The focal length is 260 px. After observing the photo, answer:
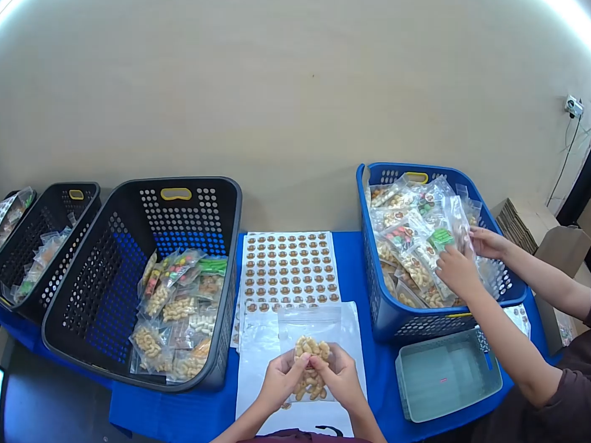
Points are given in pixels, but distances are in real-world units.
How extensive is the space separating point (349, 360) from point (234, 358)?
41.6 cm

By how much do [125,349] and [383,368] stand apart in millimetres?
773

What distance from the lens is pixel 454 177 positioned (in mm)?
792

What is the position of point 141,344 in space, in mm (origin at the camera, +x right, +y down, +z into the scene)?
(-462, 368, 605)

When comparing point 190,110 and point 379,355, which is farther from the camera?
point 190,110

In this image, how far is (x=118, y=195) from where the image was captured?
0.67 metres

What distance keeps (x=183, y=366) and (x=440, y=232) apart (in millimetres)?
858

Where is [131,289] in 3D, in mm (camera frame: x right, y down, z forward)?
(-543, 227, 703)

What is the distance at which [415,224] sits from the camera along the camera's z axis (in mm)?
714

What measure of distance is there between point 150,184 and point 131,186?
0.07m

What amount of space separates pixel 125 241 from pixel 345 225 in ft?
2.67

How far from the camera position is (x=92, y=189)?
71.6 centimetres

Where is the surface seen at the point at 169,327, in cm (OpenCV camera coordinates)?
(-38.2, 32.2, 66.5)

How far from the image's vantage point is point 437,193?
0.77 meters

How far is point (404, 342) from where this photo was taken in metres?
0.62

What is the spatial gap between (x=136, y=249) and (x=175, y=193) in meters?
0.27

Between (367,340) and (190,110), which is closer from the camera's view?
(367,340)

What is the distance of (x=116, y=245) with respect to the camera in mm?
660

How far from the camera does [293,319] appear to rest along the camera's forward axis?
377 millimetres

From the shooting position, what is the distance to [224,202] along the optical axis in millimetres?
736

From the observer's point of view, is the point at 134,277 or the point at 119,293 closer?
the point at 119,293
